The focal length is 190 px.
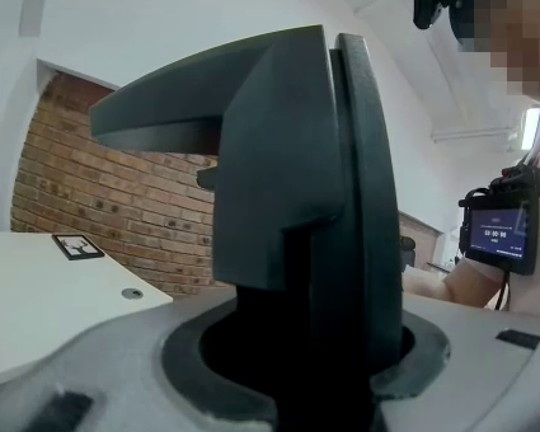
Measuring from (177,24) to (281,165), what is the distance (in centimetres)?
115.8

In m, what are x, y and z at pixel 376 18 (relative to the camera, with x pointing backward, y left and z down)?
(-1.090, -0.984, -1.932)

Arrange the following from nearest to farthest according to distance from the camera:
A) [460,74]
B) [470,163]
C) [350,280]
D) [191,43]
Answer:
[350,280] → [191,43] → [460,74] → [470,163]

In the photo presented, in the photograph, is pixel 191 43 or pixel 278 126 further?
pixel 191 43

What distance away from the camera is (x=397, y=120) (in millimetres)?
1595

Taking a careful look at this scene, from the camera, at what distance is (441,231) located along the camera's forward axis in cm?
275.6

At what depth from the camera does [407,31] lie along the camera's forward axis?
3.515ft

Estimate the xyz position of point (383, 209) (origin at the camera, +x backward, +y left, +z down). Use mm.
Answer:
(-57, -37, -2)

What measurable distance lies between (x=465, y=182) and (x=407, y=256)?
2515 millimetres

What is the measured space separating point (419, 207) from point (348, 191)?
113.09 inches

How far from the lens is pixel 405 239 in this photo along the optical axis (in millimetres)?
1989

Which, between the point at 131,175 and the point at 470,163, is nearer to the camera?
the point at 131,175

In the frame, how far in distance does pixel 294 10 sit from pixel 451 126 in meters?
2.988

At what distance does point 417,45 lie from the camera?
115.9 centimetres

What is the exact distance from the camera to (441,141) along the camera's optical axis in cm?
222.4

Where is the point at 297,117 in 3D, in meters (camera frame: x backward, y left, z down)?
(-0.067, -0.010, -0.038)

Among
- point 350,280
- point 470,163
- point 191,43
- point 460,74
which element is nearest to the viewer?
point 350,280

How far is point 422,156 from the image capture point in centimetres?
199.7

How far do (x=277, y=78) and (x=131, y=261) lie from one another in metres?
1.141

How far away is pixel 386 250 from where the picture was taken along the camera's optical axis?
0.056 m

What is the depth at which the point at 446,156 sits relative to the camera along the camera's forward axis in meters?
2.551

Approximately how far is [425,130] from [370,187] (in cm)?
309.7

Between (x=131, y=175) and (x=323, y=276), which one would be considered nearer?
(x=323, y=276)
